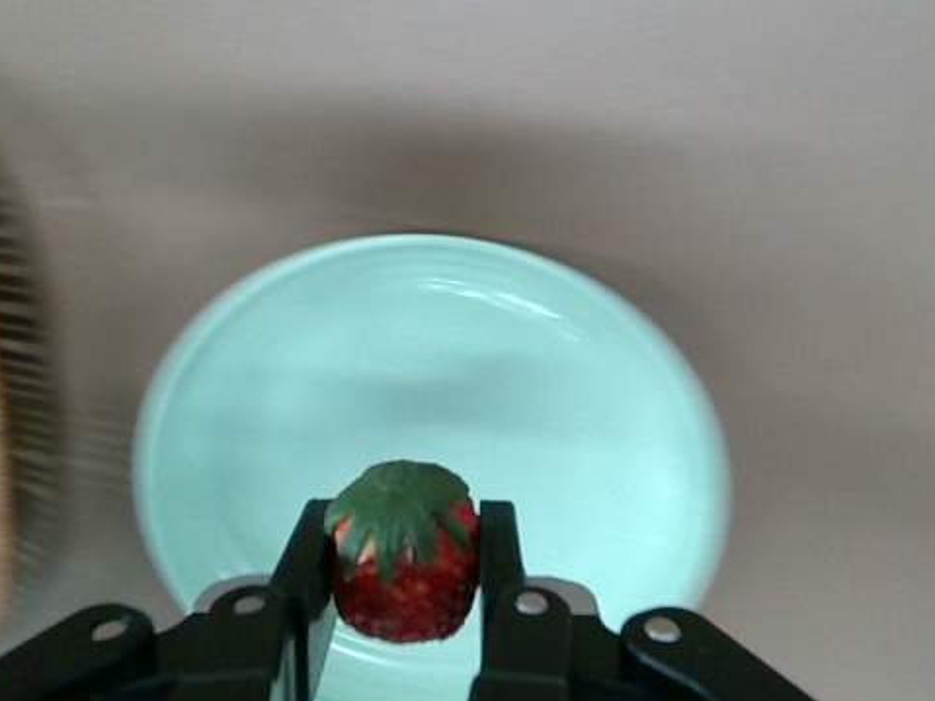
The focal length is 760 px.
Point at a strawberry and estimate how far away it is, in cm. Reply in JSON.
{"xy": [403, 524], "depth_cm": 13.6}
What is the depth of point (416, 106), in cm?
24.2
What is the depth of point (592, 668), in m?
0.108
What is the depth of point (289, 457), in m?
0.275
